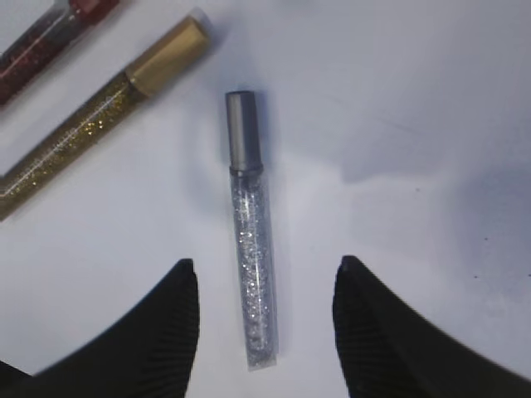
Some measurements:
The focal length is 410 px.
Give me the width of the silver glue tube near (250, 256), please. Tell me briefly. Answer: About 1.6cm across.
What distance is the silver glue tube near (250, 256) from the camera at? Tell me briefly. Answer: The depth is 17.2cm.
